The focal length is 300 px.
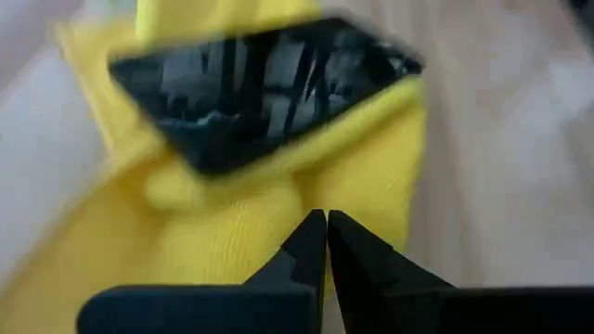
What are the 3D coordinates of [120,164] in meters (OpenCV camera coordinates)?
(-0.074, -0.002, 0.124)

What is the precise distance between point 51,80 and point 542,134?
0.949 feet

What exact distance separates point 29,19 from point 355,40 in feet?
0.579

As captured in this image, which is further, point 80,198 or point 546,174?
point 546,174

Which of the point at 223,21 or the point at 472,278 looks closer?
the point at 472,278

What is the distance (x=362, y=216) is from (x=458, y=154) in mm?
86

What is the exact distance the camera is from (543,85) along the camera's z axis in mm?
228

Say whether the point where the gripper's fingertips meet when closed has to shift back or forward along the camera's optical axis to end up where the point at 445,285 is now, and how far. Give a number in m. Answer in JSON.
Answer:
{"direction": "back", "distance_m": 0.051}

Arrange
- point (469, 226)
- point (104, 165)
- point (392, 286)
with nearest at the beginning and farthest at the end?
point (392, 286)
point (104, 165)
point (469, 226)

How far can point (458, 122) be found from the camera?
0.619 ft

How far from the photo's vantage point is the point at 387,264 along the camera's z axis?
0.217 ft

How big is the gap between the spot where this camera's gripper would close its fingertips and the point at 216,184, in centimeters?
4.5

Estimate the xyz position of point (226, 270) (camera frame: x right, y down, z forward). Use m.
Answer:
(-0.026, 0.036, 0.108)

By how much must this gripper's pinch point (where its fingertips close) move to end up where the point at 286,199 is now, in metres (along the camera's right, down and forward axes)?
(-0.016, -0.007, 0.013)

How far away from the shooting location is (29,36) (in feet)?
0.506

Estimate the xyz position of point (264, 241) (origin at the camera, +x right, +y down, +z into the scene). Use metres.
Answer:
(-0.013, 0.026, 0.112)

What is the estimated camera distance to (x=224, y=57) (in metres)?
0.142

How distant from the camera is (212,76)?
0.135 metres

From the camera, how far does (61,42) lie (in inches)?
6.10

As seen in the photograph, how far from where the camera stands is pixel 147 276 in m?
0.110

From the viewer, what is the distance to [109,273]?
0.360 feet

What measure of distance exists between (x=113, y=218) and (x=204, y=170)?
0.141ft

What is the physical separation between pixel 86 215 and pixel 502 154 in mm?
219

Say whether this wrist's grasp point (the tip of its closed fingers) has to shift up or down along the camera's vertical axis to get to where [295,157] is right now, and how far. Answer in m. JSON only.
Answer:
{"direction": "up", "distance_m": 0.025}

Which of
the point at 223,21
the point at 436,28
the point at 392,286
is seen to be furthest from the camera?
the point at 436,28

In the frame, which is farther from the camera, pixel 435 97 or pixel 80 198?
pixel 435 97

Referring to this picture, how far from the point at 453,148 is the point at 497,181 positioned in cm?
3.0
